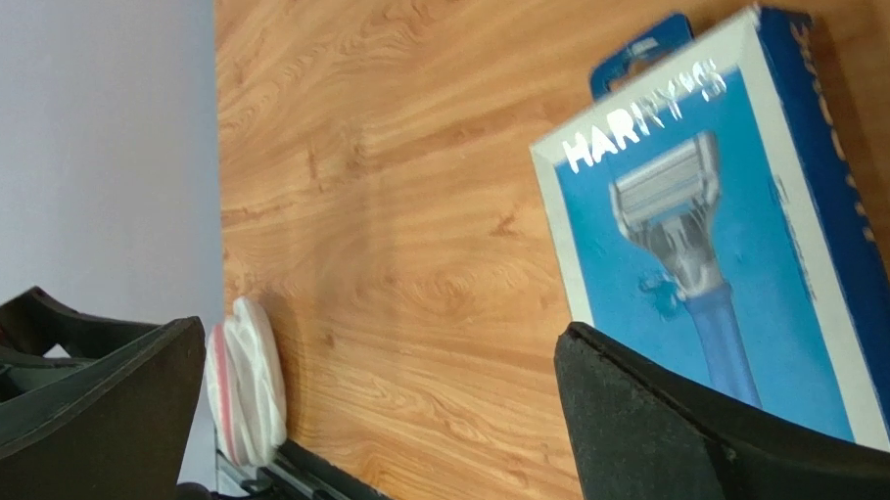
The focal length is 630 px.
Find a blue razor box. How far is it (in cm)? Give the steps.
Position in the image: (724, 272)
Edge pixels: (571, 311), (866, 220)
Size in the image = √((866 - 571)² + (311 - 220)²) = 309 px
Physical size ≈ 11.6 cm
Distance = focal length × physical size / size in the image = 630 × 11.6 / 309 = 23.7 cm
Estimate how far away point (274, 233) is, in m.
0.706
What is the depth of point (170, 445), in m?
0.126
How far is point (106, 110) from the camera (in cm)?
87.1
